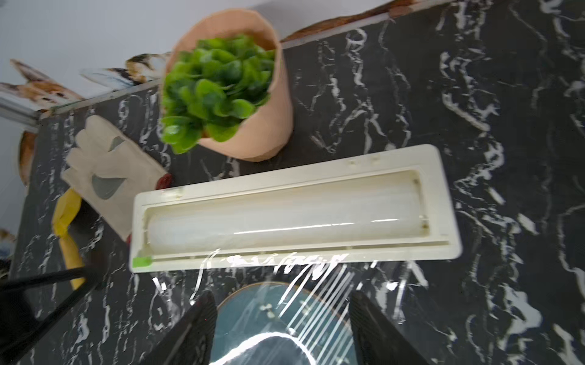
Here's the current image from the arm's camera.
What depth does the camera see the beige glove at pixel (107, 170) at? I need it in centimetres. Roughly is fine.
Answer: Maybe 39cm.
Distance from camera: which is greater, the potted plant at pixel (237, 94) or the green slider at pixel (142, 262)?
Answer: The green slider is more distant.
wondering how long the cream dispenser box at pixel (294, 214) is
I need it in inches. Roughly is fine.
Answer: Around 14in, longest side.
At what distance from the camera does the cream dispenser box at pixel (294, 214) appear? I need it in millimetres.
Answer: Close to 223mm.
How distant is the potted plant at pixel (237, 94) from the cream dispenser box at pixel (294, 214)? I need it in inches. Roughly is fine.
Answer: Around 5in.
